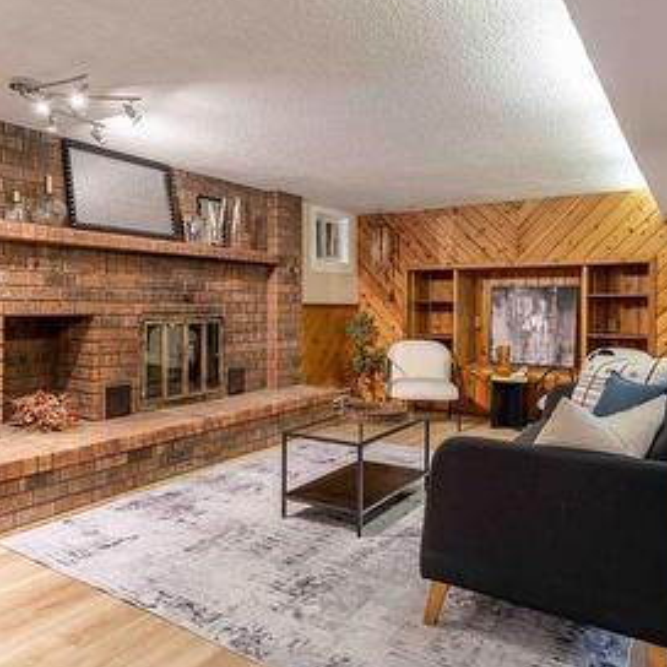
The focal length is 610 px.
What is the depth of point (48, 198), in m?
3.91
